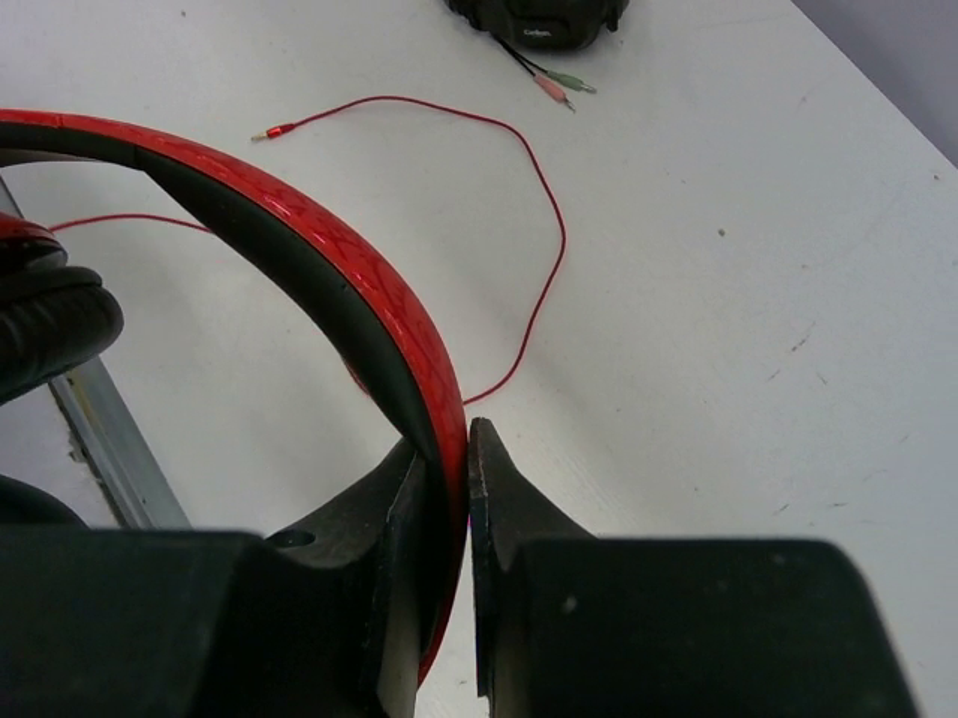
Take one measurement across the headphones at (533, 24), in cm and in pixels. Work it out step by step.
Physical size ≈ 12.8 cm
Edges: (472, 24), (617, 24)
Size in pixels = 617 - 472 = 145 px
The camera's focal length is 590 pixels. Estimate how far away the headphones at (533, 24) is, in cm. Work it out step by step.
Distance = focal length · physical size / size in pixels = 590 · 12.8 / 145 = 52.1 cm
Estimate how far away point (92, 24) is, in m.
0.537
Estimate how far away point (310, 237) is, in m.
0.108
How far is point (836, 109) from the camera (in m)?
0.528
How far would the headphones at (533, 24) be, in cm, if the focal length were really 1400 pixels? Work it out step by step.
Distance = focal length · physical size / size in pixels = 1400 · 12.8 / 145 = 123.6 cm
